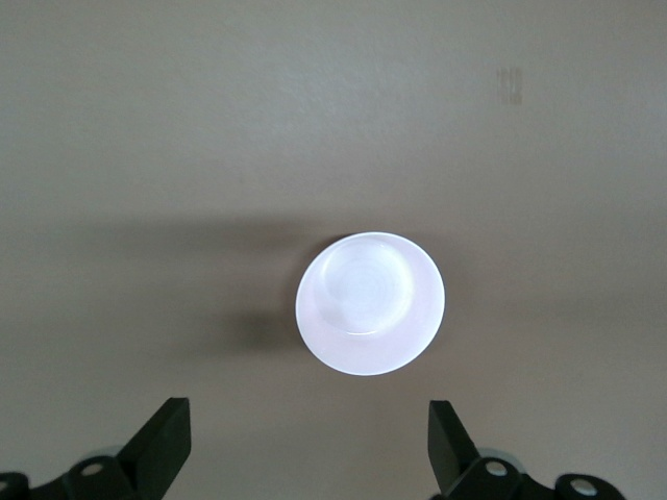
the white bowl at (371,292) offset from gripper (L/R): right 4 cm
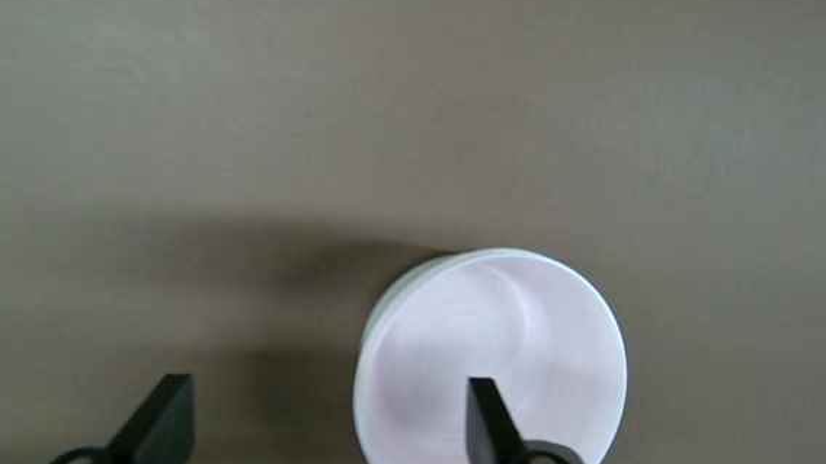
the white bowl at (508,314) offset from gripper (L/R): right 8 cm
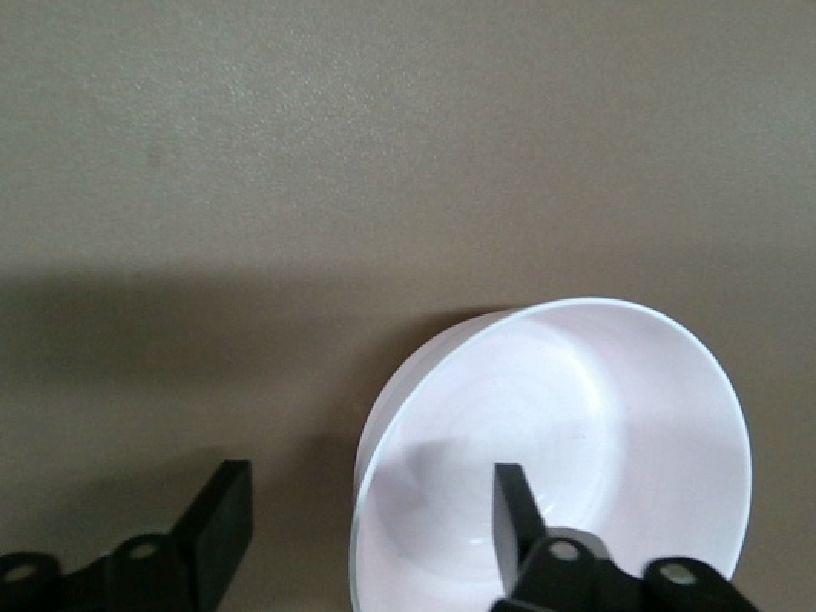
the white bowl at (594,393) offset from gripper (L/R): right 7 cm
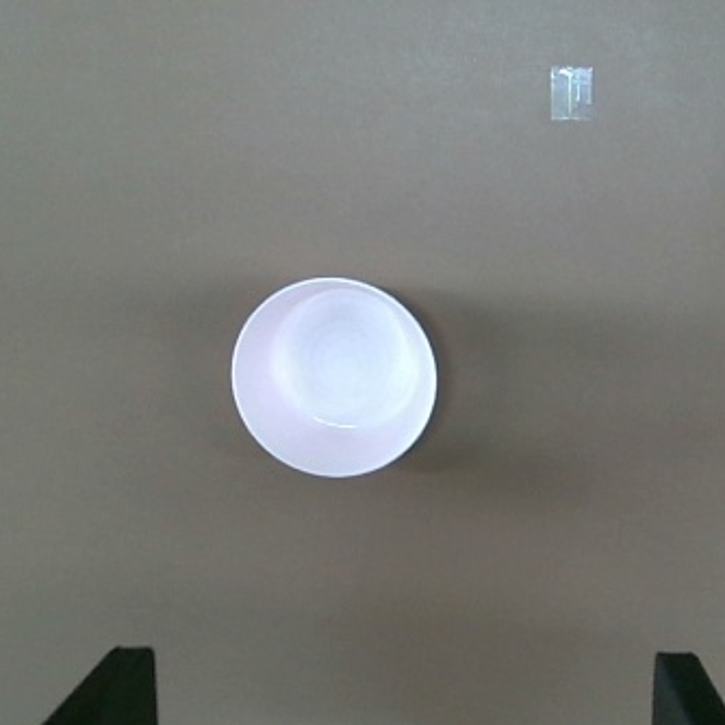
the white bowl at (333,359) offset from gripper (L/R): left 7 cm
